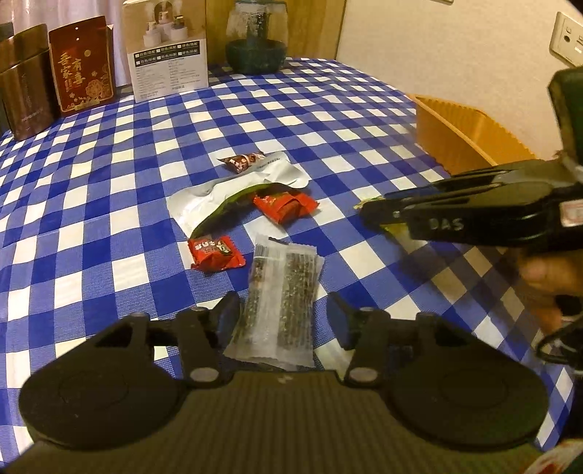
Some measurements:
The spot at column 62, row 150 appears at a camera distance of 271 mm.
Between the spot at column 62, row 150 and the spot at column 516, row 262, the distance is 577 mm.
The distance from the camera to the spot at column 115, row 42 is 346 mm.
